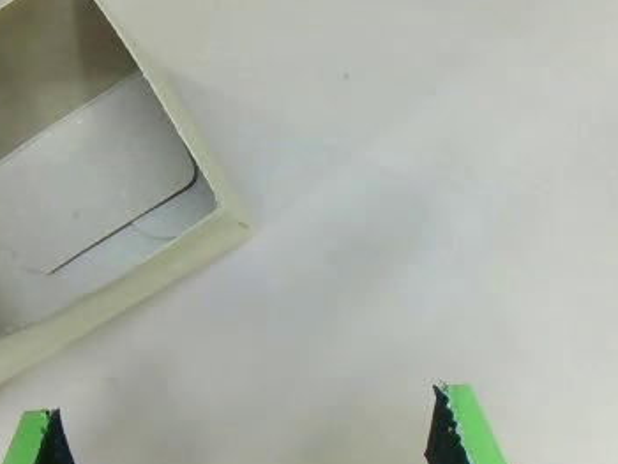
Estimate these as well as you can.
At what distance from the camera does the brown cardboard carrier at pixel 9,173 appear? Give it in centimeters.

The depth is 24.9 cm.

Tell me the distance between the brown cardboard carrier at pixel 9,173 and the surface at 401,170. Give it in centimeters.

Estimated: 16.2 cm.

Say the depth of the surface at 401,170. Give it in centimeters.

It's about 24.5 cm away.

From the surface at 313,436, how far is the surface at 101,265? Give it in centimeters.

Estimated: 10.7 cm.

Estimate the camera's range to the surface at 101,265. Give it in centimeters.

Looks like 24.4 cm.

